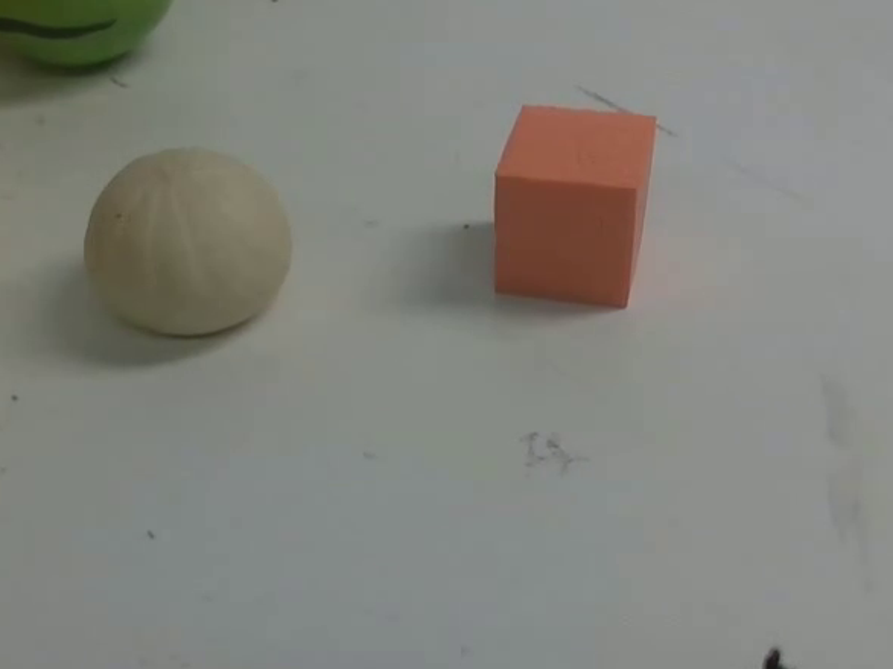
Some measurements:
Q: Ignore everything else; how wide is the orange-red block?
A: about 0.036 metres
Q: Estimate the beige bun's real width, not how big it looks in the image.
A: about 0.051 metres
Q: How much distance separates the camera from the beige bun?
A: about 0.326 metres
